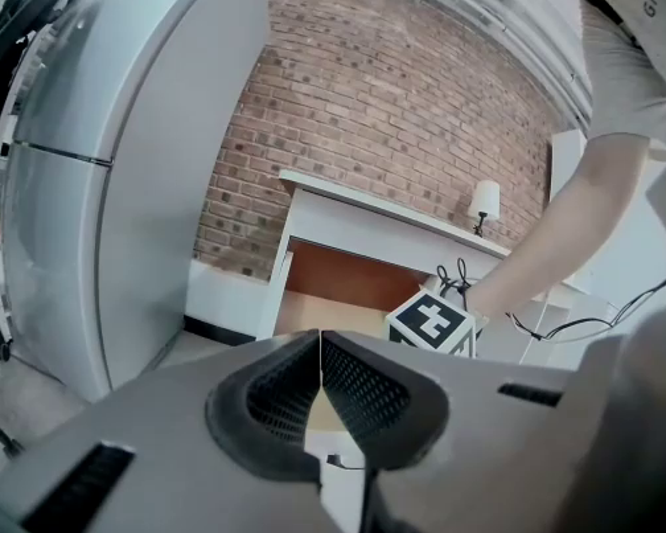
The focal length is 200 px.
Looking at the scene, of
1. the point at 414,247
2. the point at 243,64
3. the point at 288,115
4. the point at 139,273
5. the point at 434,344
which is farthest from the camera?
the point at 288,115

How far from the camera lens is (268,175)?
0.76m

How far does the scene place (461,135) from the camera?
860 mm

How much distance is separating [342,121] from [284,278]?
2.656ft

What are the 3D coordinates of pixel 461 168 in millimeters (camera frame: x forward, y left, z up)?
(907, -711, 504)

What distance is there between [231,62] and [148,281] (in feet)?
2.53

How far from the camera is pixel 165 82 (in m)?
0.23

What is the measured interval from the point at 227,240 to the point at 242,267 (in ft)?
0.46

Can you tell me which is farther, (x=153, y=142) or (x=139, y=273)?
(x=139, y=273)

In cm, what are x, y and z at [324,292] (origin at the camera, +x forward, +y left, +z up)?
(42.9, 1.8, -5.7)

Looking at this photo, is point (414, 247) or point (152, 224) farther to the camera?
point (152, 224)

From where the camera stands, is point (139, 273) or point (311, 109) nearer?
point (139, 273)

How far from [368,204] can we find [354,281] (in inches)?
7.25

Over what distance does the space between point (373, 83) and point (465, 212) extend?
827 mm

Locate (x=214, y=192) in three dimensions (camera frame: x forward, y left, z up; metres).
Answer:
(0.736, 0.511, 0.310)

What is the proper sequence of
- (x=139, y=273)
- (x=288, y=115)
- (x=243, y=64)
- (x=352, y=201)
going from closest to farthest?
(x=352, y=201) < (x=139, y=273) < (x=243, y=64) < (x=288, y=115)

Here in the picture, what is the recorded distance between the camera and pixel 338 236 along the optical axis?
332 mm

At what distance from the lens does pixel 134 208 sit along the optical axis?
1.055 feet

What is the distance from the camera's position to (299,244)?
354mm

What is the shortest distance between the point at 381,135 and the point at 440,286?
2.489 ft

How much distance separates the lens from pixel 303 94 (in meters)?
0.69

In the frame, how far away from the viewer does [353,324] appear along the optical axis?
1.353 ft

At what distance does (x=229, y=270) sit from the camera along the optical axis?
83.4 cm
